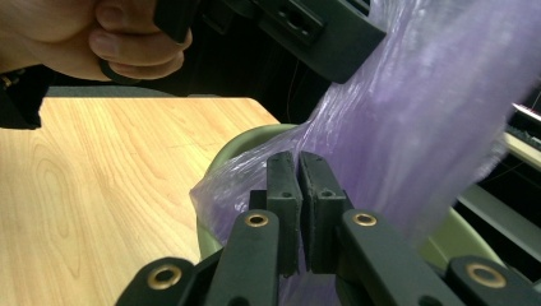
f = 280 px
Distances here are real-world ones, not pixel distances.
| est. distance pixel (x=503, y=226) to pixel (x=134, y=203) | 206.2 cm |
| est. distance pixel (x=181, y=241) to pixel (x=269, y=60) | 140.4 cm |
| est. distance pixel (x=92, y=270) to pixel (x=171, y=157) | 20.5 cm |
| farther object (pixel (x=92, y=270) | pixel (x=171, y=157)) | pixel (x=171, y=157) |
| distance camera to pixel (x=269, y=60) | 158.0 cm |
